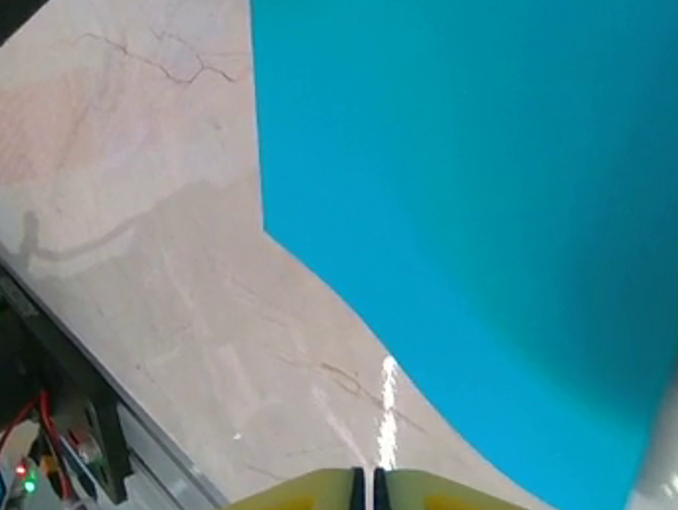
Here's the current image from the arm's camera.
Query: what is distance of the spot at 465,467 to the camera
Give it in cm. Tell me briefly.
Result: The spot at 465,467 appears at a camera distance of 14.8 cm.
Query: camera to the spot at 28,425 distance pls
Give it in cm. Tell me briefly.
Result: Relative to the camera, the spot at 28,425 sits at a depth of 45.1 cm.
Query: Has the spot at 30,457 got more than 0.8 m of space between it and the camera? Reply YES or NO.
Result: NO
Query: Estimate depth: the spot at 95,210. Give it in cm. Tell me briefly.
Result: In camera coordinates, the spot at 95,210 has a depth of 26.5 cm.
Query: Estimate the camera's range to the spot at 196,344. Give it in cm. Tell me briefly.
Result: The camera is separated from the spot at 196,344 by 23.7 cm.
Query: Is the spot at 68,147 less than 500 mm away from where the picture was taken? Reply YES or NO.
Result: YES
